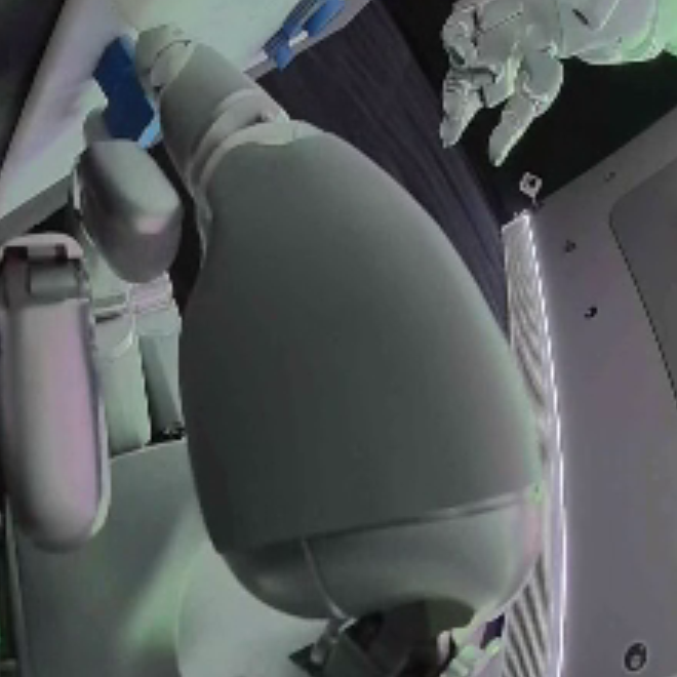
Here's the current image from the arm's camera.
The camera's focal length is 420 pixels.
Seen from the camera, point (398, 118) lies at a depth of 75.4in.
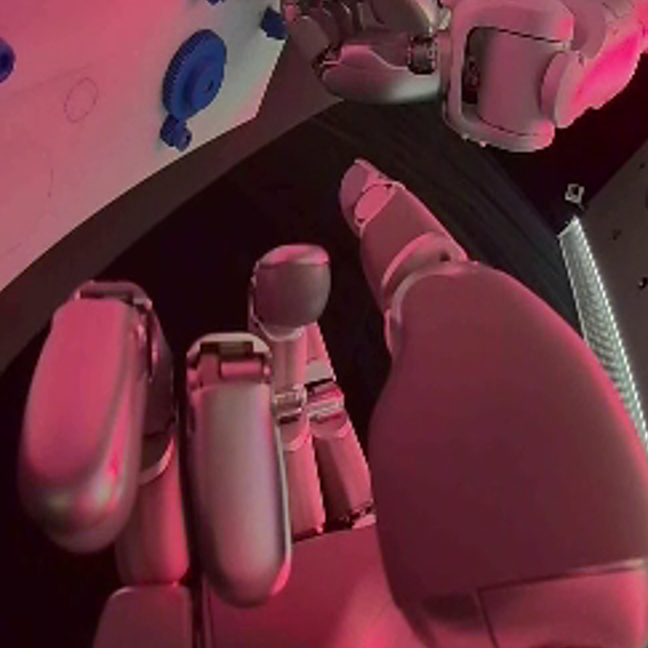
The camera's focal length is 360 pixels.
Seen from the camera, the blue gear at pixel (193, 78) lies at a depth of 9.4in.
